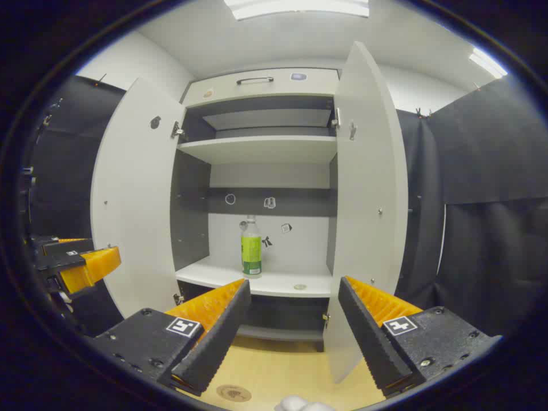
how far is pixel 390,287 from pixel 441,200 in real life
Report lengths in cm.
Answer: Somewhere around 107.1 cm.
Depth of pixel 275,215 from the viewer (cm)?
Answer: Somewhere near 68.3 cm.
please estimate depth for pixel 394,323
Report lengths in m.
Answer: Approximately 0.055 m.
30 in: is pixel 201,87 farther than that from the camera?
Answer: Nope.
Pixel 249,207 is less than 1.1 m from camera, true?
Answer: Yep.
